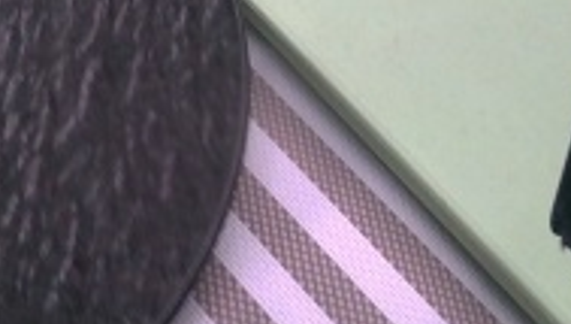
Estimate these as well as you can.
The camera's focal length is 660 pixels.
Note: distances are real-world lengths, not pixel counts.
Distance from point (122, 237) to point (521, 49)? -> 141 millimetres
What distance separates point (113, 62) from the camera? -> 159 millimetres
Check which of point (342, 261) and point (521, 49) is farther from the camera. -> Point (521, 49)
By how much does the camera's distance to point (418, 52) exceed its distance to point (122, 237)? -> 64 millimetres
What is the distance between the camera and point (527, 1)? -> 225 millimetres
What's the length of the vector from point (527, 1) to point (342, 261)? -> 112 millimetres
